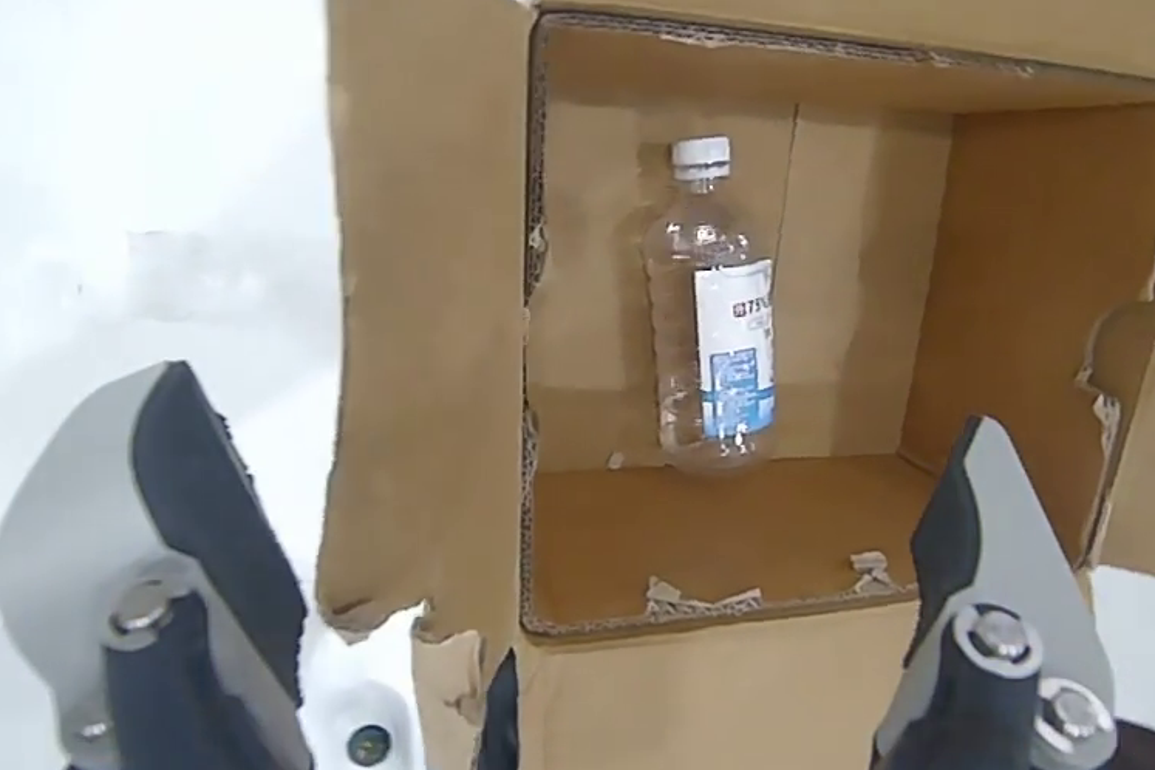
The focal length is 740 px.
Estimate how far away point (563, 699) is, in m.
0.29
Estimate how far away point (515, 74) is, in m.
0.22
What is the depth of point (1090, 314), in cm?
36.7
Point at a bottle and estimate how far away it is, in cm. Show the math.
Pixel: (708, 277)
Opposite edges: (697, 137), (726, 470)
Size in the image = √((726 − 697)² + (470 − 137)²) = 334 px
Actual size ≈ 18.1 cm
Distance = focal length × actual size / size in the image = 740 × 18.1 / 334 = 40.1 cm
